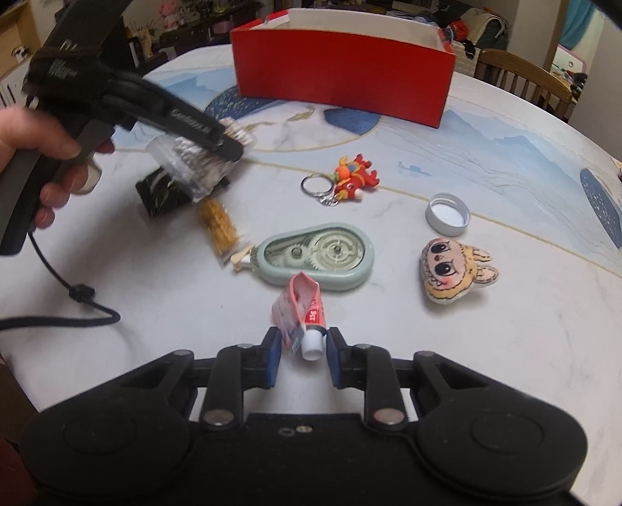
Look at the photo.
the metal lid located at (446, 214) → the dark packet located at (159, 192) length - 25.4 centimeters
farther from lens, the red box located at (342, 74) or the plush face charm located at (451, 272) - the red box
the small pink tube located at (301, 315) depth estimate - 13.9 centimeters
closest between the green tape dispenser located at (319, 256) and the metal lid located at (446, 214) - the green tape dispenser
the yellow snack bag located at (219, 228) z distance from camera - 21.0 centimeters
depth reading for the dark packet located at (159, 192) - 22.3 centimeters
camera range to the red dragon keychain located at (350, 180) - 24.6 centimeters
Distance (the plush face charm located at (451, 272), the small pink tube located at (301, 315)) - 10.6 centimeters
